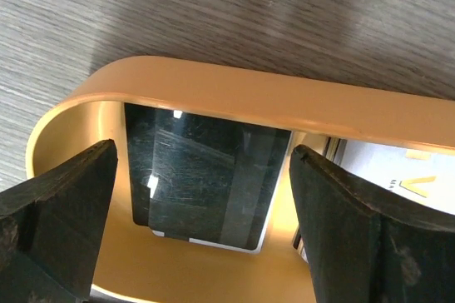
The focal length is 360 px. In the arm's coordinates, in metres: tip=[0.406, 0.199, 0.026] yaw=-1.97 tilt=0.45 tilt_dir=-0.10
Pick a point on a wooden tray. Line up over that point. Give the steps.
Wooden tray: pixel (234, 86)
Going straight down, the gripper lands at: (201, 149)
Gap right in the image ≈ 0.013 m
Gap up in the image ≈ 0.035 m
Image right, in the arm's axes = (cos(yaw), sin(yaw)) = (cos(-1.97), sin(-1.97)) = (-0.389, -0.921)
Image up, in the arm's axes = (-sin(yaw), cos(yaw)) = (0.921, -0.389)
Move = gap right × image right + gap up × image up = 0.013 × (-0.389, -0.921) + 0.035 × (0.921, -0.389) = (0.027, -0.026) m
New position = tip + move = (0.406, 0.199) + (0.027, -0.026) = (0.433, 0.173) m
Length of the move = √(0.027² + (-0.026)²) = 0.037 m
Lined up to begin with (within 0.02 m)? 0.037 ≥ 0.02, so no
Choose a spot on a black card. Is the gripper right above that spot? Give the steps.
Black card: pixel (205, 182)
Going straight down, the gripper lands at: (201, 149)
Gap right in the image ≈ 0.001 m
Gap up in the image ≈ -0.018 m
Image right, in the arm's axes = (cos(yaw), sin(yaw)) = (cos(-1.97), sin(-1.97)) = (-0.389, -0.921)
Image up, in the arm's axes = (-sin(yaw), cos(yaw)) = (0.921, -0.389)
Move = gap right × image right + gap up × image up = 0.001 × (-0.389, -0.921) + (-0.018) × (0.921, -0.389) = (-0.017, 0.006) m
New position = tip + move = (0.406, 0.199) + (-0.017, 0.006) = (0.389, 0.205) m
Length of the move = √((-0.017)² + 0.006²) = 0.018 m
Lined up (within 0.02 m)? 0.018 < 0.02, so yes
